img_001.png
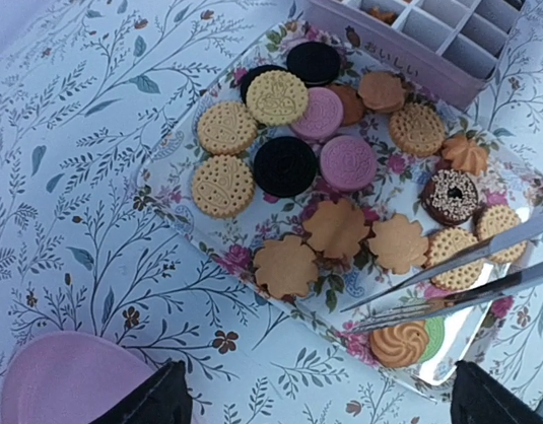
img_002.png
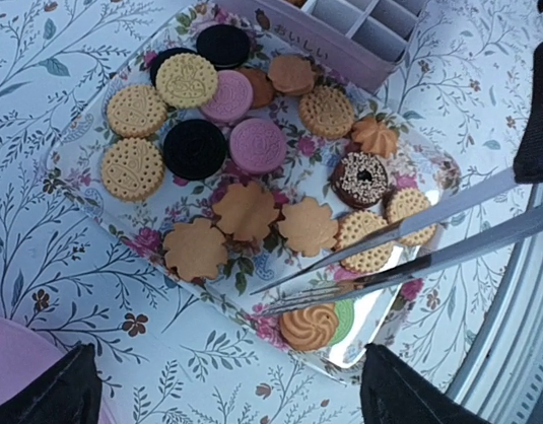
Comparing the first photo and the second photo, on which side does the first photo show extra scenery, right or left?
left
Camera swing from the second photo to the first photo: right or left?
left
